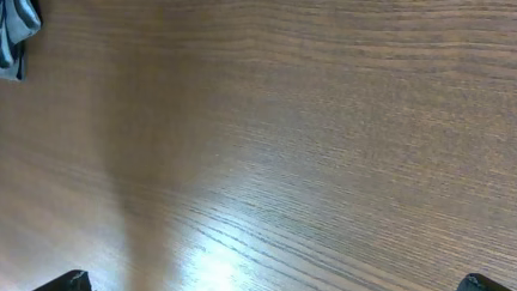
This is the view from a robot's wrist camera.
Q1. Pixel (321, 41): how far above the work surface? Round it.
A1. approx. 0 cm

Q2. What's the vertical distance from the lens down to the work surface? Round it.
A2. approx. 25 cm

